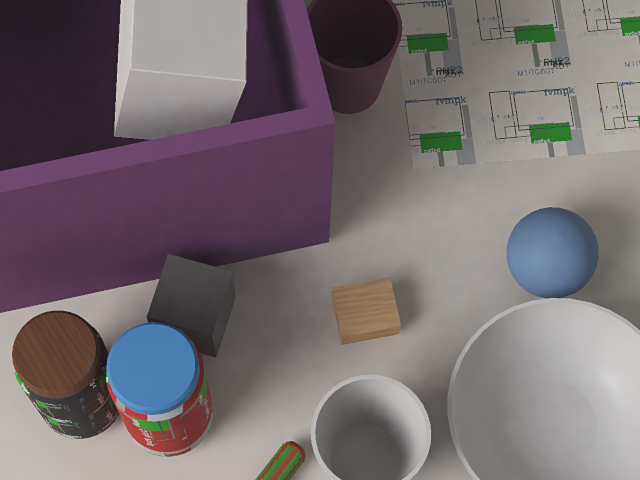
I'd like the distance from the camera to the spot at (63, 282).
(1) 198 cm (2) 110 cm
2
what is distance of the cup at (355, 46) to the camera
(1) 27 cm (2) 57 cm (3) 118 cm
3
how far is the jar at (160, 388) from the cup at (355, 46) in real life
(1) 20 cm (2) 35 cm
2
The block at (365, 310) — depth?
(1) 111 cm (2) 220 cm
1
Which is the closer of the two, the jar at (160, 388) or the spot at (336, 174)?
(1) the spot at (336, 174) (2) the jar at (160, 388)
2
